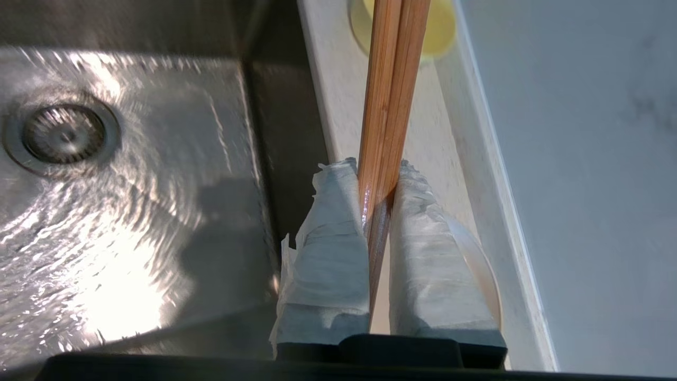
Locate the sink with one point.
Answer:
(131, 174)

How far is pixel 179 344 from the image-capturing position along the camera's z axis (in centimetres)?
44.0

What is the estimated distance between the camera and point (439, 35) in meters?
0.396

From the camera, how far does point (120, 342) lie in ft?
1.352

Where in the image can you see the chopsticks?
(391, 90)
